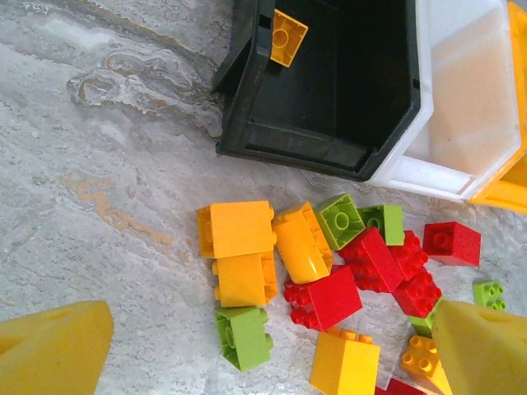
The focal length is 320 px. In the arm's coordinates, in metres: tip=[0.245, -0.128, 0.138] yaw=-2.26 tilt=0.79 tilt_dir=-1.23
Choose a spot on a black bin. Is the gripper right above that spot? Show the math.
Black bin: at (330, 114)
Where the gripper would land: (179, 290)
Gap right in the picture ≈ 0.117 m
Gap up in the picture ≈ 0.142 m
Picture right, in the arm's axes = (cos(yaw), sin(yaw)) = (cos(-2.26), sin(-2.26)) = (-0.636, -0.772)
Picture up, in the arm's axes = (-sin(yaw), cos(yaw)) = (0.772, -0.636)
Move = gap right × picture right + gap up × picture up = 0.117 × (-0.636, -0.772) + 0.142 × (0.772, -0.636) = (0.035, -0.181) m
New position = tip + move = (0.245, -0.128) + (0.035, -0.181) = (0.280, -0.309) m
Distance to move = √(0.035² + (-0.181)²) = 0.184 m
Lined up (within 0.02 m)? 0.184 ≥ 0.02, so no
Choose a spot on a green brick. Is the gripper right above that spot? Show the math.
Green brick: at (245, 343)
Where the gripper would land: (179, 290)
Gap right in the picture ≈ 0.033 m
Gap up in the picture ≈ -0.029 m
Picture right, in the arm's axes = (cos(yaw), sin(yaw)) = (cos(-2.26), sin(-2.26)) = (-0.636, -0.772)
Picture up, in the arm's axes = (-sin(yaw), cos(yaw)) = (0.772, -0.636)
Move = gap right × picture right + gap up × picture up = 0.033 × (-0.636, -0.772) + (-0.029) × (0.772, -0.636) = (-0.043, -0.007) m
New position = tip + move = (0.245, -0.128) + (-0.043, -0.007) = (0.202, -0.135) m
Distance to move = √((-0.043)² + (-0.007)²) = 0.044 m
Lined up (within 0.02 m)? 0.044 ≥ 0.02, so no
